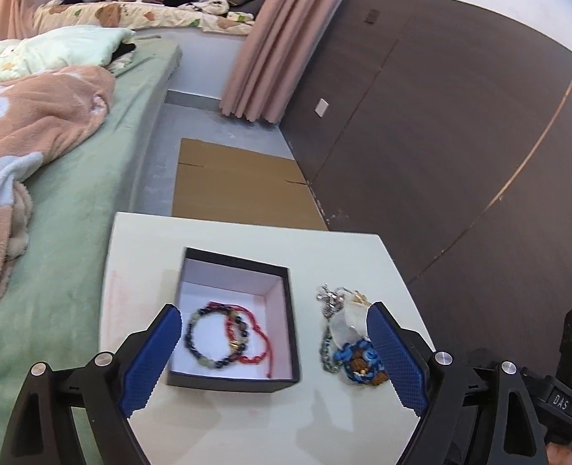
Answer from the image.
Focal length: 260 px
Point x=452, y=330 lies at roughly 0.617 meters from the camera.
The bed at pixel x=62, y=219 lies at roughly 0.234 meters from the camera.
The white table at pixel x=231, y=438 lies at roughly 0.174 meters from the camera.
The dark wall at pixel x=462, y=134 lies at roughly 0.636 meters from the camera.
The black open box at pixel x=292, y=324 lies at roughly 0.227 meters from the camera.
